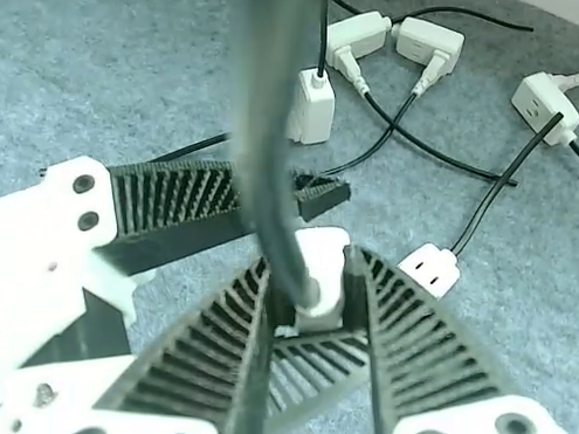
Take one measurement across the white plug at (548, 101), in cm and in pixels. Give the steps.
True span ≈ 5.3 cm
Edge pixels: (527, 76), (574, 131)
Span in pixels = √((574 − 527)² + (131 − 76)²) = 72 px
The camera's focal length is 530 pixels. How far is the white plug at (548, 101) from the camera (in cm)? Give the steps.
Distance from the camera = focal length × true span / span in pixels = 530 × 5.3 / 72 = 39.0 cm
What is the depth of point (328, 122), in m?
0.365
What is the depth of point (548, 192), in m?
0.382
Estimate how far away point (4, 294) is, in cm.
12.0
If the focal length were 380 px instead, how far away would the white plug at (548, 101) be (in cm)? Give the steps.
Distance from the camera = focal length × true span / span in pixels = 380 × 5.3 / 72 = 28.0 cm
